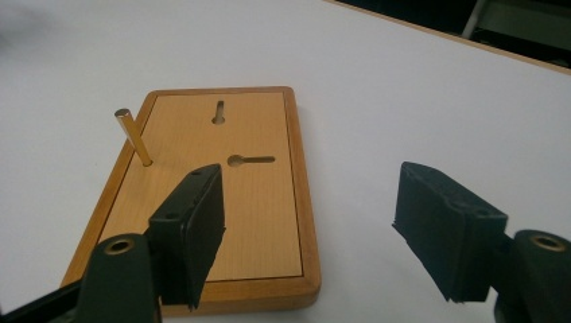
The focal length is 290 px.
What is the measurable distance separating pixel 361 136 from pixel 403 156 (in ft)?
0.117

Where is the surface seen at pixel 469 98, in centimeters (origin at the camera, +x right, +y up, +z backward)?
(17.4, 5.9, -27.5)

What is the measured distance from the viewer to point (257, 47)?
33.8cm

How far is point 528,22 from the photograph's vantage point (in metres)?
1.346

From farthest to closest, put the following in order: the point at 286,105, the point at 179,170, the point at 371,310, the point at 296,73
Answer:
the point at 296,73, the point at 286,105, the point at 179,170, the point at 371,310

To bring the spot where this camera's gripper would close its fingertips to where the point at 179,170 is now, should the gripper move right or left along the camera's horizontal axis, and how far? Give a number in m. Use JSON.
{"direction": "left", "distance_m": 0.074}

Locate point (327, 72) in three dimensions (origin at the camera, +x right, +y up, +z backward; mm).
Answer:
(44, 93, -303)

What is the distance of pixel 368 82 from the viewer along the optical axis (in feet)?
0.952

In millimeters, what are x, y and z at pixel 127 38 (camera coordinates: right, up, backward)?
(-188, 147, -347)

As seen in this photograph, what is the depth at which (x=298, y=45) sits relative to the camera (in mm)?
342

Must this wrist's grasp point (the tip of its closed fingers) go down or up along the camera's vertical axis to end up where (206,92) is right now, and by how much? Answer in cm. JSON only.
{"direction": "up", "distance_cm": 6.3}

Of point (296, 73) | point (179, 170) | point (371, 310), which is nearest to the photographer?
point (371, 310)

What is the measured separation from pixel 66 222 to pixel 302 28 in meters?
0.324

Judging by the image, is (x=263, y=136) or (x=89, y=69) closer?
(x=263, y=136)

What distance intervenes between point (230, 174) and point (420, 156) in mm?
144

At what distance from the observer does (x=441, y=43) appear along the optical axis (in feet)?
1.150

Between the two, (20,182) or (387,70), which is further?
(387,70)

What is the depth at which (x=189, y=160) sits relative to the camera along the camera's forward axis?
0.186 meters

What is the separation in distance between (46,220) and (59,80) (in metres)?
0.172

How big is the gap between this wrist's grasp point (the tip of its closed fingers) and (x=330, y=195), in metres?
0.088

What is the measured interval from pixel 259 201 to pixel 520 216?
168 mm

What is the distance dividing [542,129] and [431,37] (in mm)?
178

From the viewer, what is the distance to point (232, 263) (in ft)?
0.466

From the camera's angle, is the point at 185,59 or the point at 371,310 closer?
the point at 371,310

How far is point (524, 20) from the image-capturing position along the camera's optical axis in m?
1.358

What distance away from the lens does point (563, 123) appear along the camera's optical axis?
0.252 metres

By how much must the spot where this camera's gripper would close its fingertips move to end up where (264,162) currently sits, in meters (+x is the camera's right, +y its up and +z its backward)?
(-0.022, 0.006, -0.075)
